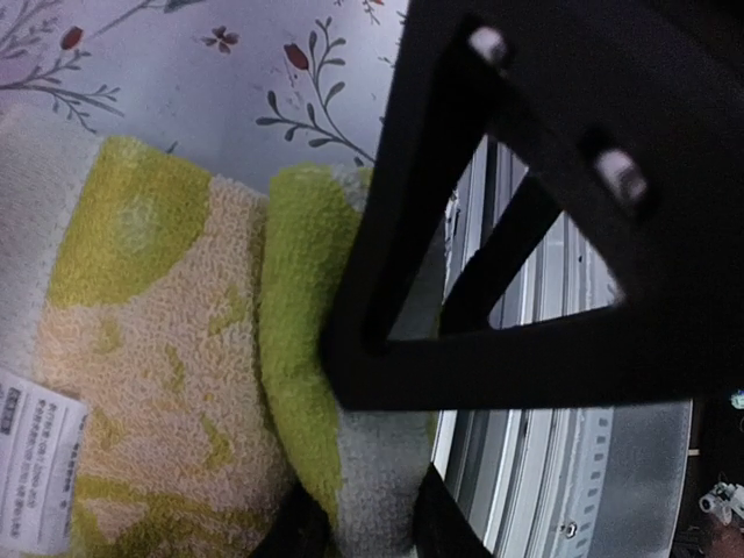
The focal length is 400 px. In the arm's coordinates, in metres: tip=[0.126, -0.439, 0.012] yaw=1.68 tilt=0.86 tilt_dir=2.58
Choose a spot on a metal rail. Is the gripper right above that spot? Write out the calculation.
Metal rail: at (546, 466)
Going straight down, the gripper lands at: (346, 463)
Gap right in the picture ~ 0.114 m
Gap up in the picture ~ -0.028 m
Picture right, in the arm's axes = (cos(yaw), sin(yaw)) = (cos(1.68), sin(1.68)) = (-0.109, 0.994)
Picture up, in the arm's axes = (-sin(yaw), cos(yaw)) = (-0.994, -0.109)
Move = gap right * picture right + gap up * picture up = 0.114 * (-0.109, 0.994) + (-0.028) * (-0.994, -0.109) = (0.015, 0.116) m
New position = tip + move = (0.126, -0.439) + (0.015, 0.116) = (0.141, -0.323) m
Length of the move = sqrt(0.015**2 + 0.116**2) = 0.117 m
Lined up (within 0.02 m)? 0.117 >= 0.02, so no
